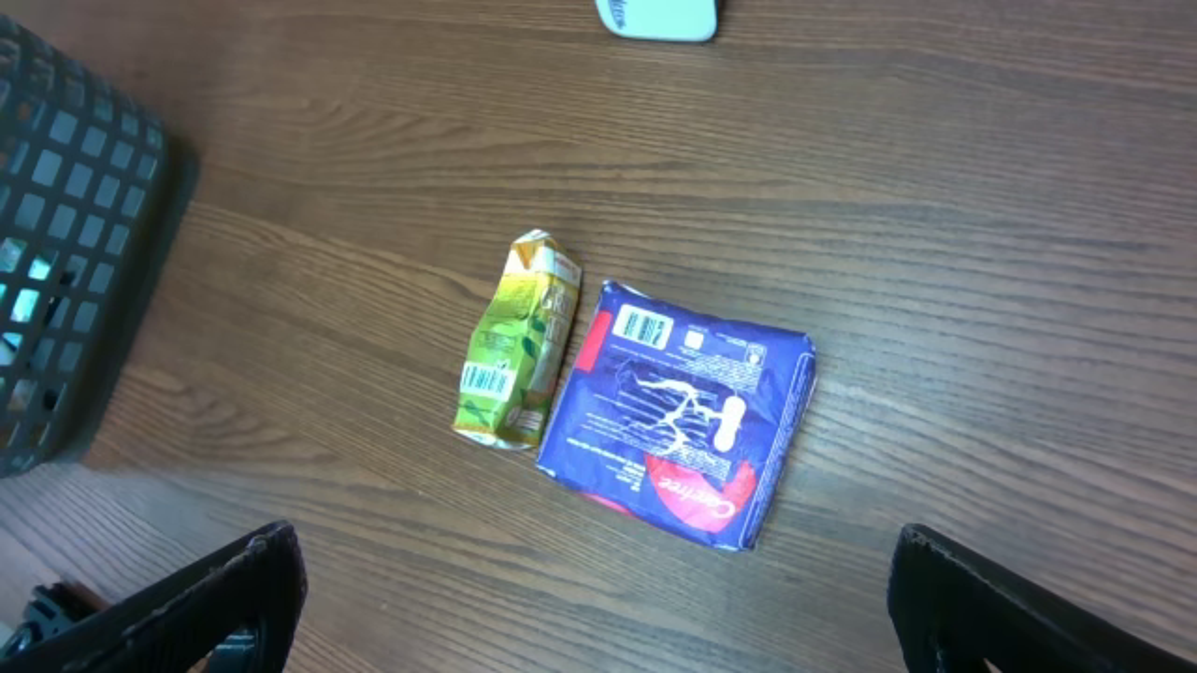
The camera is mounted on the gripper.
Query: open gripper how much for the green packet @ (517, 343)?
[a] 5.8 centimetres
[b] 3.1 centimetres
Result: a
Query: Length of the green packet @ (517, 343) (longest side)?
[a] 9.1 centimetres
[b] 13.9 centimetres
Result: b
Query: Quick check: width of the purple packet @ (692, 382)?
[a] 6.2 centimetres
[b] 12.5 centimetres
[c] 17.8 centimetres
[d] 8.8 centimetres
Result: b
